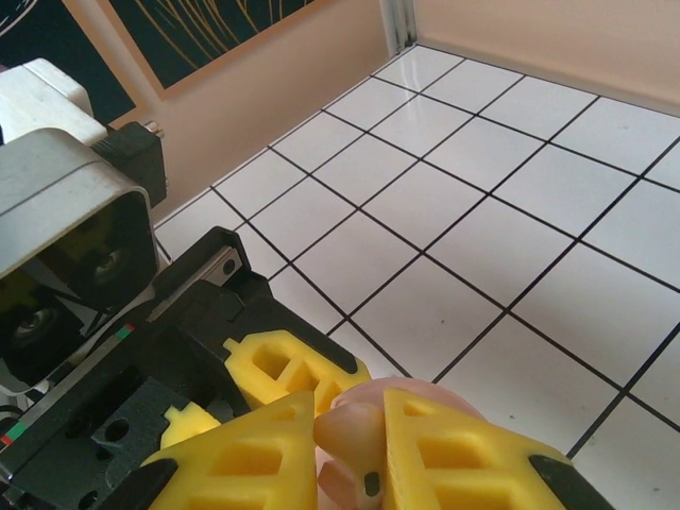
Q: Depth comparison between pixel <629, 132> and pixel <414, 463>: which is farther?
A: pixel <629, 132>
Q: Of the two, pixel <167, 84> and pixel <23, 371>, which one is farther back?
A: pixel <167, 84>
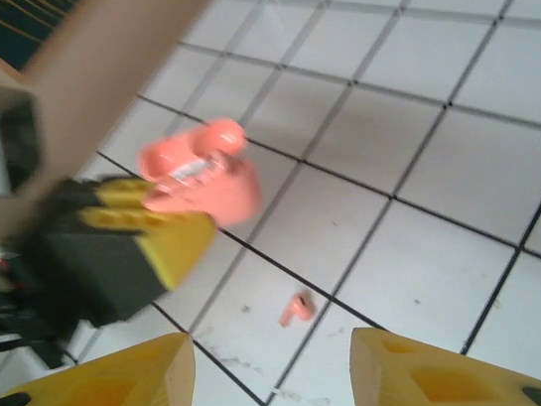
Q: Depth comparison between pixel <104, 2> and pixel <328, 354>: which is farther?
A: pixel <104, 2>
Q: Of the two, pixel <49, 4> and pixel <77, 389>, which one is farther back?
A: pixel <49, 4>
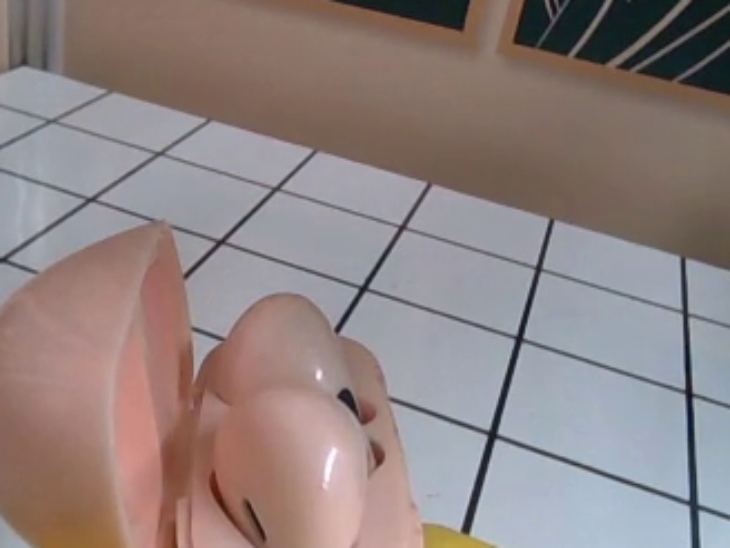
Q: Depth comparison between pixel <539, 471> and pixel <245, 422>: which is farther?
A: pixel <539, 471>
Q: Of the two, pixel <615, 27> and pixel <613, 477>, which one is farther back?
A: pixel <615, 27>
